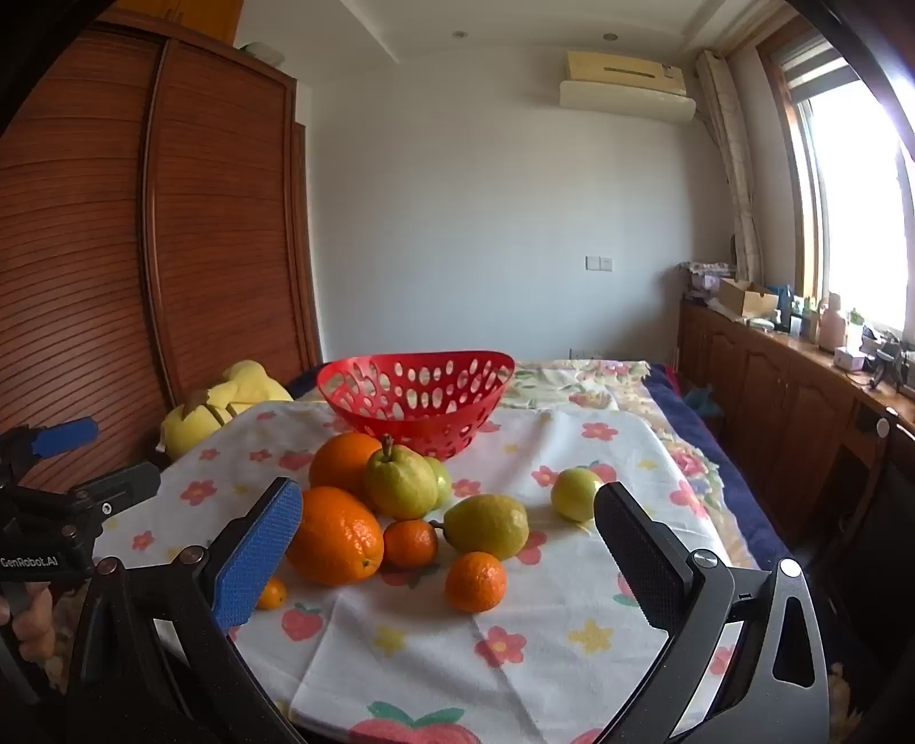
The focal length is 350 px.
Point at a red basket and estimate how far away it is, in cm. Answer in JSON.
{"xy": [430, 401], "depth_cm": 52.6}
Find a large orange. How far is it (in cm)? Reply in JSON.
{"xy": [338, 543], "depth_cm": 21.3}
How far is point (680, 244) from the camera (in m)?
1.761
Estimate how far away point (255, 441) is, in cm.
46.6
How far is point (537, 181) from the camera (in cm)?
183.6
